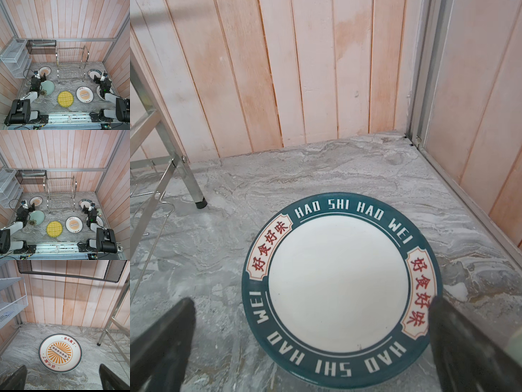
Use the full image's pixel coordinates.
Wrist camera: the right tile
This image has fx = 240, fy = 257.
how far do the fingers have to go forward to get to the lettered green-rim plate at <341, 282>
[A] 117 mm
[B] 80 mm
A
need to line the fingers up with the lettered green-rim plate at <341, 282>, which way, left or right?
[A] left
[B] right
B
